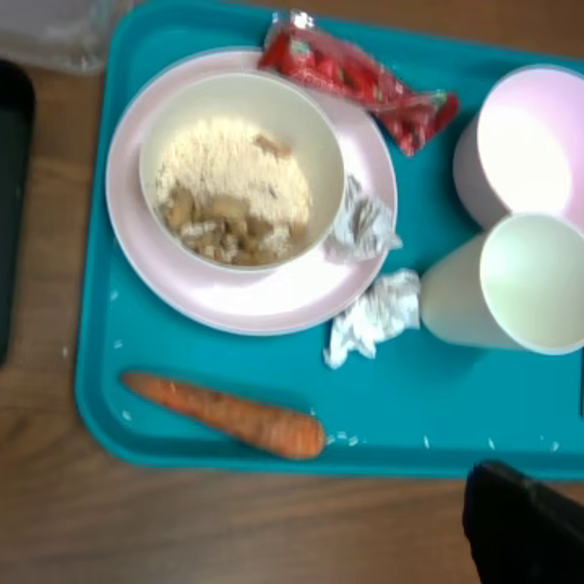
Input: How far would the fingers have to move in a straight line to touch the teal tray at x=432, y=407?
Output: 11.5 inches
Input: What would it take, sideways and vertically, for the arm to point at the shiny red wrapper at x=320, y=62?
Output: right: 2.4 inches, then up: 2.3 inches
Input: Left or right: where is the bowl at x=547, y=151 relative to the jaws?
Output: right
